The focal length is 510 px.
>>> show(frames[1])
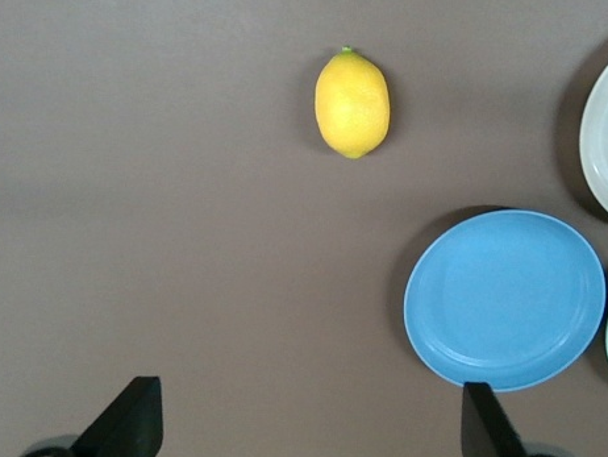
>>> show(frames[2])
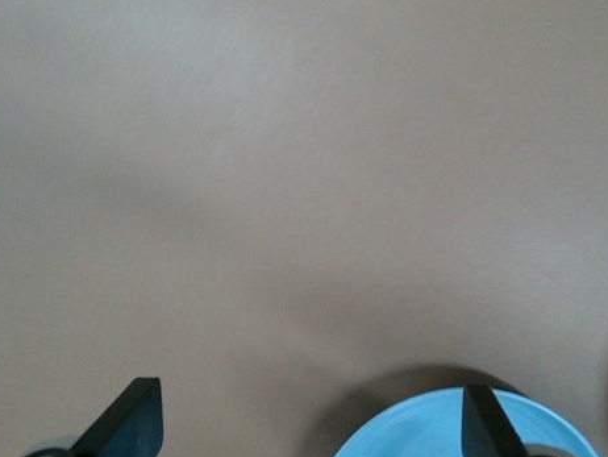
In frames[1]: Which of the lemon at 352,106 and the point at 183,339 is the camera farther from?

That's the point at 183,339.

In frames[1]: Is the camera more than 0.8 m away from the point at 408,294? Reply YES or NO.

NO

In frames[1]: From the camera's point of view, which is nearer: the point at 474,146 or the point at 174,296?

I'd say the point at 474,146.

